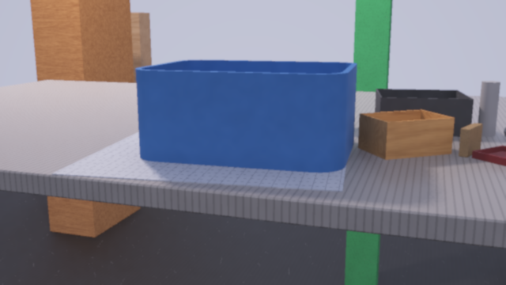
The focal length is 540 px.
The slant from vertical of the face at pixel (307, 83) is 0 degrees.
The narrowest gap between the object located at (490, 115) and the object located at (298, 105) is 22.7 cm.
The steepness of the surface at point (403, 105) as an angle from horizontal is 90 degrees.
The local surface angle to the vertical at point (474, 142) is 0 degrees.
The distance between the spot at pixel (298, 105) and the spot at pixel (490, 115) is 40.0 cm.
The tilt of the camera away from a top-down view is 77 degrees.
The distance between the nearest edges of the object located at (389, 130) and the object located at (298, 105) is 0.8 cm.
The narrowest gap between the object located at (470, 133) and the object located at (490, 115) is 10.9 cm.
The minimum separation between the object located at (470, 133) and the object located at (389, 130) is 1.3 cm.
